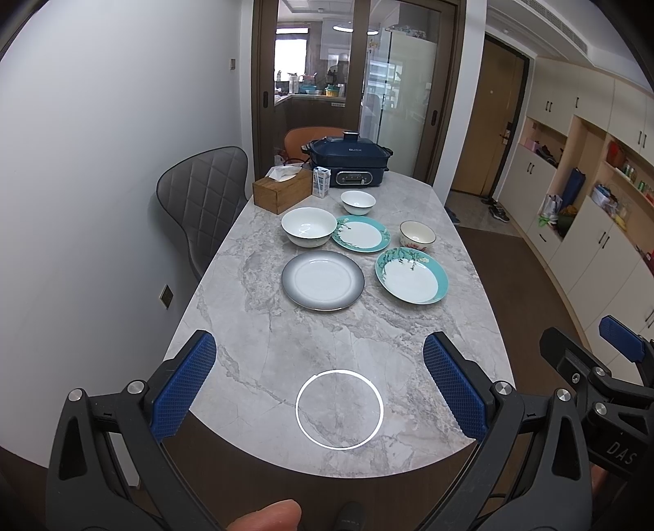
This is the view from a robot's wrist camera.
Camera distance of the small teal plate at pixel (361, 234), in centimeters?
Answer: 72.9 cm or so.
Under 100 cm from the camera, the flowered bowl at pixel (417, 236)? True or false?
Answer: true
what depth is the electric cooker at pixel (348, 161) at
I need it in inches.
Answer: About 34.9 in from the camera.
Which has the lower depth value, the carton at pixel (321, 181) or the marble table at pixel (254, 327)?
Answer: That would be the marble table.
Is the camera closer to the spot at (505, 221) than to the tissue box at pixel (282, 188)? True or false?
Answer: false
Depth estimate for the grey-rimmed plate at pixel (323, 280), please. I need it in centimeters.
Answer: Roughly 59.7 cm.
